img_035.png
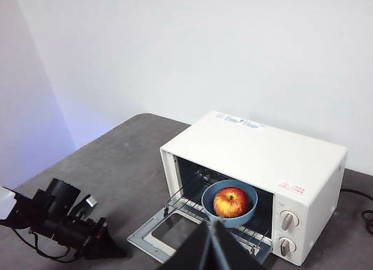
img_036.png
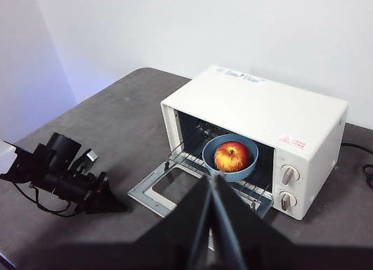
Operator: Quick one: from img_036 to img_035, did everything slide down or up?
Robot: down
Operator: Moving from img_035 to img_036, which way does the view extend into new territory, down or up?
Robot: down
